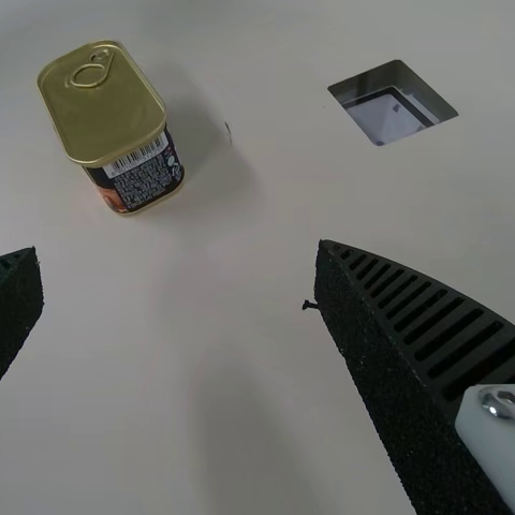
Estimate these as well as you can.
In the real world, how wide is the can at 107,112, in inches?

Maybe 2.2 inches.

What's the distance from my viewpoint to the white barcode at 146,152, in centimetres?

Its depth is about 21.8 centimetres.

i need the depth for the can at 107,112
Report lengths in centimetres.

I'd estimate 22.8 centimetres.

